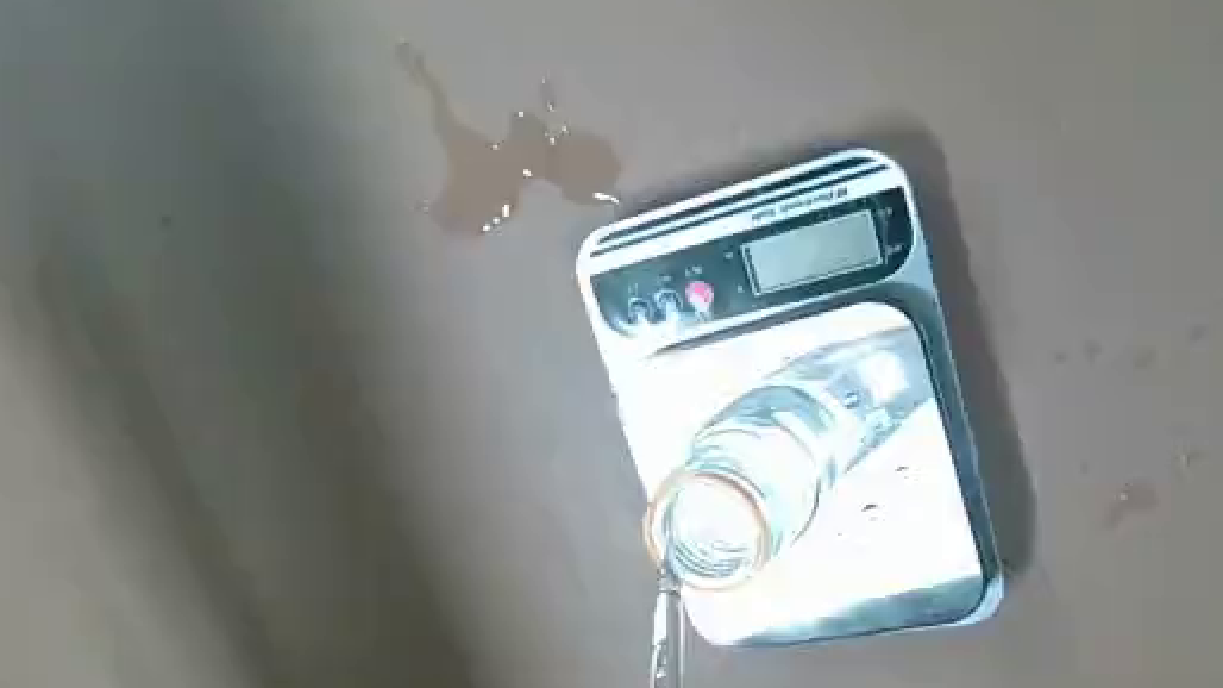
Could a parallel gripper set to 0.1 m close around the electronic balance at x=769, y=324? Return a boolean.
False

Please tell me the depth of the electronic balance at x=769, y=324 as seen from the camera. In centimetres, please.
It's roughly 37.6 cm from the lens.

